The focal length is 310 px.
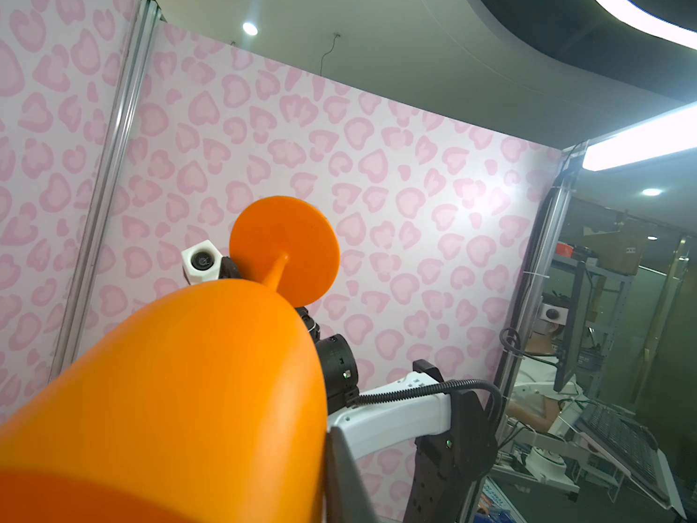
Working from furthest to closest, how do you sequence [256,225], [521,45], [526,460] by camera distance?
1. [521,45]
2. [526,460]
3. [256,225]

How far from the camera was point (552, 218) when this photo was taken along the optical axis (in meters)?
0.791

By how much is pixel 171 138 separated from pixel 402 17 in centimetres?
191.6

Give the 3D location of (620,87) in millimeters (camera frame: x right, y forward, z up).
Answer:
(1757, 2314, 1066)

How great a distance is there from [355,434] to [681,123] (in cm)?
67.5

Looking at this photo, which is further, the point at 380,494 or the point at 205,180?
the point at 380,494

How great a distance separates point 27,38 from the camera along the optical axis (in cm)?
43.9

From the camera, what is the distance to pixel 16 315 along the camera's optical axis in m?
0.523

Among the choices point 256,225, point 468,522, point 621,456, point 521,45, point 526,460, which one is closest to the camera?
point 256,225

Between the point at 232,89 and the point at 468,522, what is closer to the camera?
the point at 232,89

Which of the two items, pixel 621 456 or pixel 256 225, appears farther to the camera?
pixel 621 456

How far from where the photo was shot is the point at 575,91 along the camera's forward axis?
7.903 feet

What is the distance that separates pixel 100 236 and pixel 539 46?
2.629 meters

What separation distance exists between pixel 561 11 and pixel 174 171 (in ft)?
7.609

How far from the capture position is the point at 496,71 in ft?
7.738

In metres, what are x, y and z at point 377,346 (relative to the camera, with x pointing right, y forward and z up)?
(0.064, 0.793, -0.198)

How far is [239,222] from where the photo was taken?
7.39 inches

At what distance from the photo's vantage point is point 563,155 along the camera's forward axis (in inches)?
31.98

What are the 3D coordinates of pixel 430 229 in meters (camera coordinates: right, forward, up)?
(0.195, 0.803, 0.072)

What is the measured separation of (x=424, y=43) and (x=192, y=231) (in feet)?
7.116

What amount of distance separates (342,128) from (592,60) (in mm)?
2292

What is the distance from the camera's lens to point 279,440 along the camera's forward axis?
0.063 meters

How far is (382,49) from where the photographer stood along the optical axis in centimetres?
234.4
